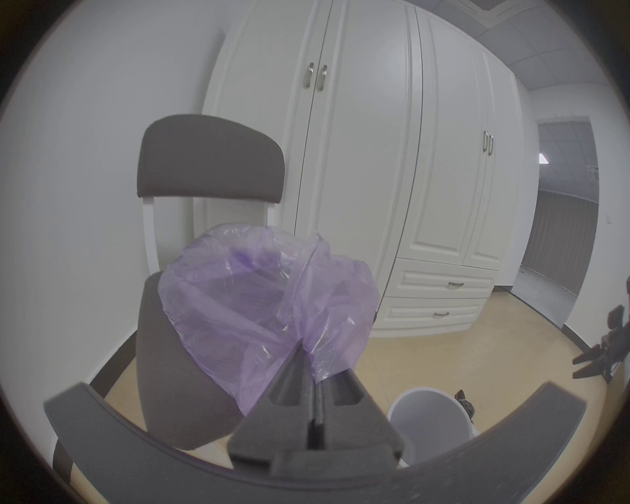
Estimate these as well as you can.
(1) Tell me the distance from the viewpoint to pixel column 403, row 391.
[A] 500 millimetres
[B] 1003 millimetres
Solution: A
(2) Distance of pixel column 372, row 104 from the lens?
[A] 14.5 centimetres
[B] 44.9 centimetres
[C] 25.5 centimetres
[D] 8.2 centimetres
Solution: B
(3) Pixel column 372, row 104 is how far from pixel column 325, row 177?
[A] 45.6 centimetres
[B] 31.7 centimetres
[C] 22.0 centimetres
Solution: B
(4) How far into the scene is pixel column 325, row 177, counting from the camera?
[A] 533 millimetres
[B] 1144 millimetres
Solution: A
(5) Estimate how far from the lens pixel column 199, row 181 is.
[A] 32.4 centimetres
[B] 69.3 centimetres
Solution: A
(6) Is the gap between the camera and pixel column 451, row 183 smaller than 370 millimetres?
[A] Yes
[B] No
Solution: B
